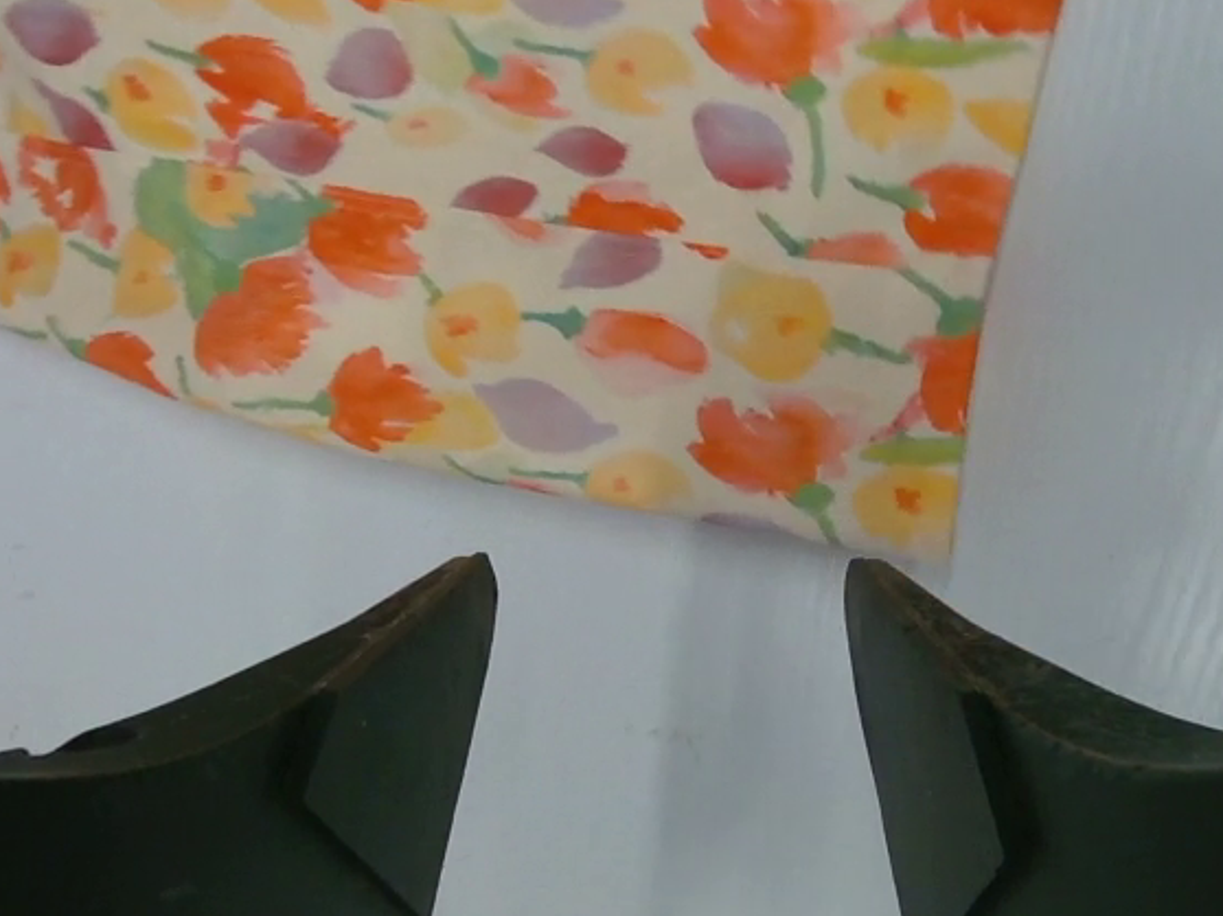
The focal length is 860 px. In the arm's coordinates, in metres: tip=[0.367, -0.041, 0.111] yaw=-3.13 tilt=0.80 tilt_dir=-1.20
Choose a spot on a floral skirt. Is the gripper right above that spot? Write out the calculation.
Floral skirt: pixel (623, 224)
Where the gripper would land: (774, 502)
Error right in the image ≈ -0.048 m
Error up in the image ≈ 0.073 m
Image right, in the arm's axes = (cos(yaw), sin(yaw)) = (cos(-3.13), sin(-3.13)) = (-1.000, -0.012)
Image up, in the arm's axes = (-sin(yaw), cos(yaw)) = (0.012, -1.000)
Move = error right × image right + error up × image up = -0.048 × (-1.000, -0.012) + 0.073 × (0.012, -1.000) = (0.049, -0.072) m
Target = tip + move = (0.367, -0.041) + (0.049, -0.072) = (0.416, -0.113) m
Distance to move = √(0.049² + (-0.072)²) = 0.087 m
Lined up (within 0.02 m)? 0.087 ≥ 0.02, so no
